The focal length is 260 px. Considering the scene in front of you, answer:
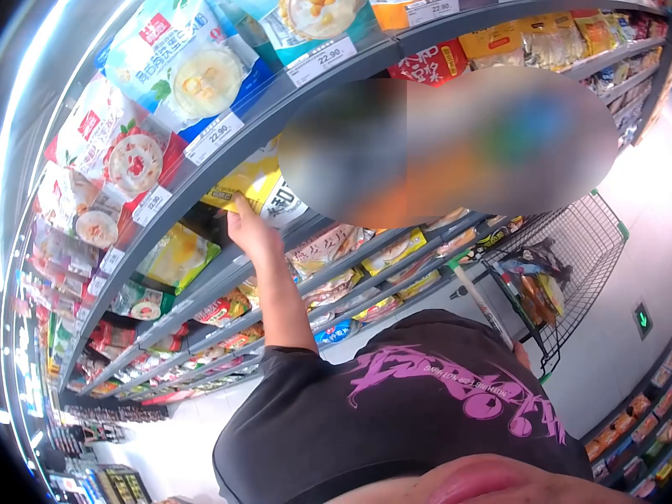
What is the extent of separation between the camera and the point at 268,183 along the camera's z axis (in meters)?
0.456

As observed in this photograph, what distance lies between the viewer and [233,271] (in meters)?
0.624

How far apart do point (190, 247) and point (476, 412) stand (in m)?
0.716

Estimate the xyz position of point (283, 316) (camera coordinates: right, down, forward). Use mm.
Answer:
(-96, 116, 454)

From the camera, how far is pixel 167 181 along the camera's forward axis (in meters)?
0.390

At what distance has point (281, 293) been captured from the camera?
0.451 metres

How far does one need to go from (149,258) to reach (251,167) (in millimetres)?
449

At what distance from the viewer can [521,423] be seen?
0.629ft

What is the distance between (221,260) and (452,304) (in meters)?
1.400

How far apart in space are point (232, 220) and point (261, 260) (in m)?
0.099

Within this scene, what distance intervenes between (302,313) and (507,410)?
384 millimetres

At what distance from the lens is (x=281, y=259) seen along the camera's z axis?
473mm

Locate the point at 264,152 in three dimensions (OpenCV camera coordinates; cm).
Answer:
(-13.1, -17.6, 43.1)

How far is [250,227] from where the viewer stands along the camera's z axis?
448 mm

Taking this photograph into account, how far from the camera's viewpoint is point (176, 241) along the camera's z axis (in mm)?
604

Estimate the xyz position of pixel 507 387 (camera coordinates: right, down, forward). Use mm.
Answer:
(220, 184, 253)

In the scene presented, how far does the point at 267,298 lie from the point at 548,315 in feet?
3.324

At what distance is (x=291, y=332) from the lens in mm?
459
